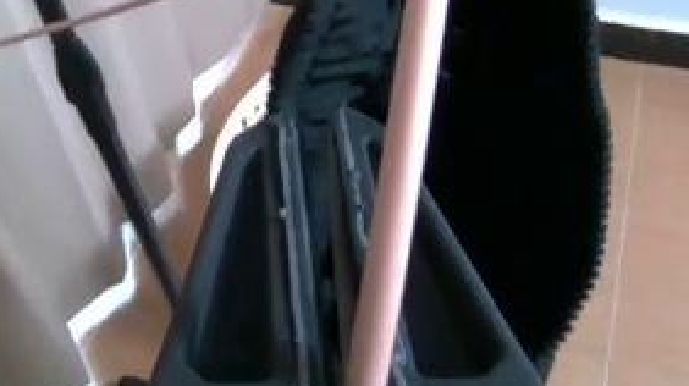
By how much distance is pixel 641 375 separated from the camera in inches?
50.97

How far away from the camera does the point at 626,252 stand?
143.6 centimetres

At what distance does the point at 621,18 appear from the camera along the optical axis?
167.2 cm

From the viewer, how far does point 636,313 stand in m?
1.361
